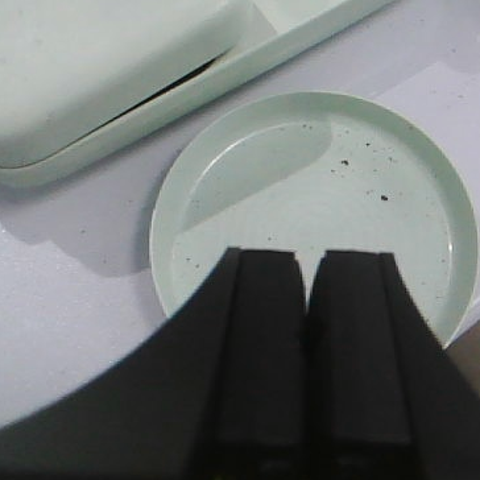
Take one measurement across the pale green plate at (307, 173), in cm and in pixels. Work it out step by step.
Actual span ≈ 18.3 cm
Edges: (159, 194), (474, 226)
Span in the image = √((474 − 159)² + (226 − 194)²) = 317 px
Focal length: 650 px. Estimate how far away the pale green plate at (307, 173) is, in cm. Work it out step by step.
Depth = focal length × actual span / span in the image = 650 × 18.3 / 317 = 37.5 cm
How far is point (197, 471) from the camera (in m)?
0.065
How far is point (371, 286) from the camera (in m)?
0.102
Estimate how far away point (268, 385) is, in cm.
7.9
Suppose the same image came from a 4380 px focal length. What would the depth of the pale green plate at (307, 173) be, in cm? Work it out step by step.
Depth = focal length × actual span / span in the image = 4380 × 18.3 / 317 = 252.9 cm
